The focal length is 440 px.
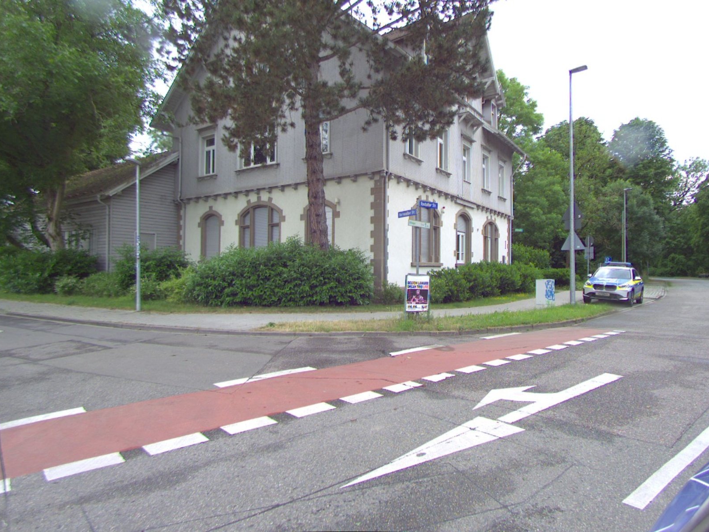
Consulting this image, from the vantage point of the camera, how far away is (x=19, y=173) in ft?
67.3

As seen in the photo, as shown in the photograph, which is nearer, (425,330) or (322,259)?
(425,330)

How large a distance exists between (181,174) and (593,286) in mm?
20576

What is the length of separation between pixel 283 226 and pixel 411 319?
10.1 m

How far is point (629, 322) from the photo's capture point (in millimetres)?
12413

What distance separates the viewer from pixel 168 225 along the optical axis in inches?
924

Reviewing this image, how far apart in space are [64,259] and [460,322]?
18283 mm

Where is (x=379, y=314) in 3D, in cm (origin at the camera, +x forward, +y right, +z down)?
(1274, 73, 135)

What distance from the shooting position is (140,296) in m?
15.4

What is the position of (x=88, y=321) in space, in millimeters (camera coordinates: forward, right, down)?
(11682, -7098, 1424)

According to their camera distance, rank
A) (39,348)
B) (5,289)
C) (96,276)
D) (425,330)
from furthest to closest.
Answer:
(5,289) > (96,276) > (425,330) > (39,348)

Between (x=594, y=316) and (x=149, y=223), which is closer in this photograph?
(x=594, y=316)

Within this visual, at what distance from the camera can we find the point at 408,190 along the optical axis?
58.7ft

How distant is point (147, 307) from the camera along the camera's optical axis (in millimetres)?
13643

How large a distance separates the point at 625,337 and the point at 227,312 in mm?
10107

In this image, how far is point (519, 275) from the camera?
2054cm

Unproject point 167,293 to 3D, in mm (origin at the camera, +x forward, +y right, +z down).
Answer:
(15207, -6479, 922)

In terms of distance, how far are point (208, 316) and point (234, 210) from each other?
995 cm

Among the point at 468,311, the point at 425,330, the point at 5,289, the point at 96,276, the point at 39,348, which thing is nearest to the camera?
the point at 39,348

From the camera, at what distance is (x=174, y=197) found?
929 inches

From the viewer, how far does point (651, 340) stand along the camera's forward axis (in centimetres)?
890

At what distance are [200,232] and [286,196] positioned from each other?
250 inches

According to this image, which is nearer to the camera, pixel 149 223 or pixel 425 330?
pixel 425 330
